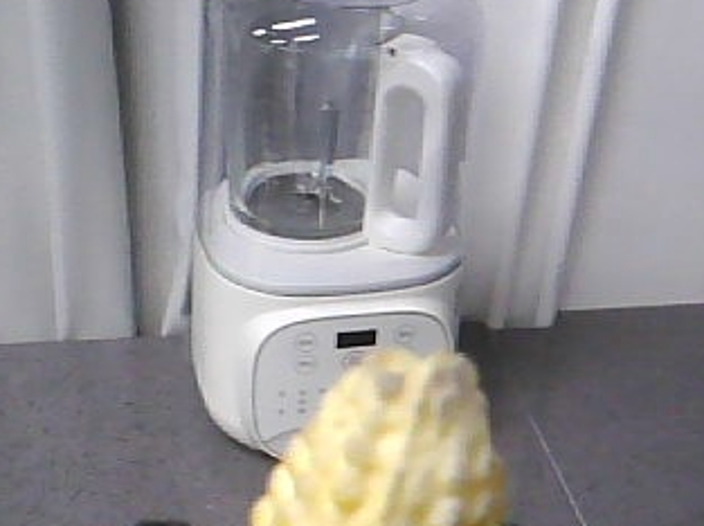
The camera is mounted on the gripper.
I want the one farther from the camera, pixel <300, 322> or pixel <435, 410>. Pixel <300, 322>
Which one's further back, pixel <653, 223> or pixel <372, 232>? Pixel <653, 223>
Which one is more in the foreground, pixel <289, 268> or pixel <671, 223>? Pixel <289, 268>
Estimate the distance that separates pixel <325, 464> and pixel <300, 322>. About 67.0 centimetres
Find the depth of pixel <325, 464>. About 9.6 centimetres
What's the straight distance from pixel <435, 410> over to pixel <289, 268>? About 68.2 centimetres
